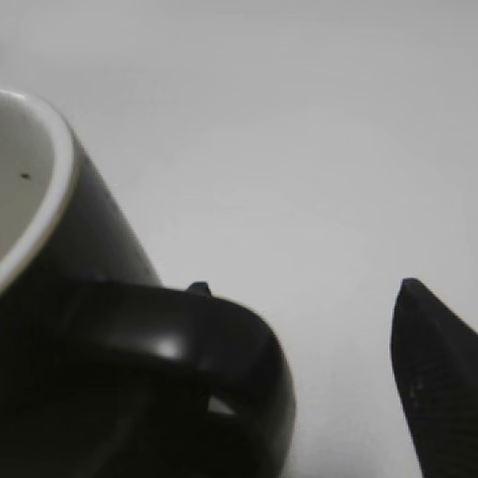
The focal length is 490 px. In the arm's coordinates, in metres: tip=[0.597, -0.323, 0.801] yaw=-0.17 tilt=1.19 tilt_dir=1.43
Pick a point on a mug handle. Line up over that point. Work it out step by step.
Mug handle: pixel (196, 339)
Where the gripper would land: (311, 377)
Error right in the picture ≈ -0.013 m
Error up in the picture ≈ -0.030 m (as if seen from straight overhead; perspective puts the point's pixel above the landing spot)
Picture right, in the arm's axes = (cos(yaw), sin(yaw)) = (cos(-0.17), sin(-0.17)) = (0.986, -0.169)
Picture up, in the arm's axes = (-sin(yaw), cos(yaw)) = (0.169, 0.986)
Move = error right × picture right + error up × picture up = -0.013 × (0.986, -0.169) + (-0.030) × (0.169, 0.986) = (-0.018, -0.027) m
Target = tip + move = (0.597, -0.323) + (-0.018, -0.027) = (0.579, -0.350) m
Length of the move = √((-0.018)² + (-0.027)²) = 0.032 m
Lined up to begin with (within 0.02 m)? 0.032 ≥ 0.02, so no
